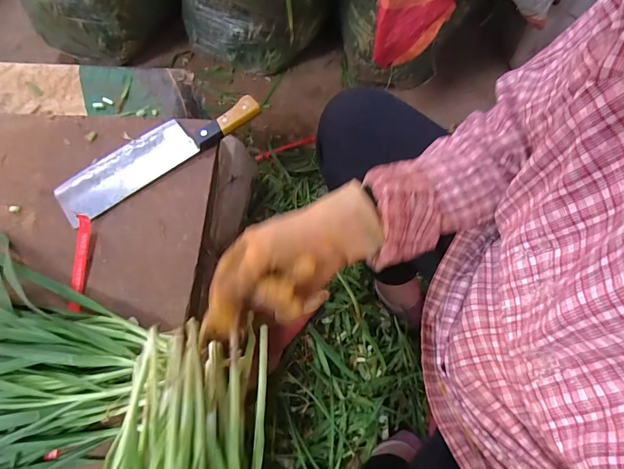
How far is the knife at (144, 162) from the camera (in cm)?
48.7
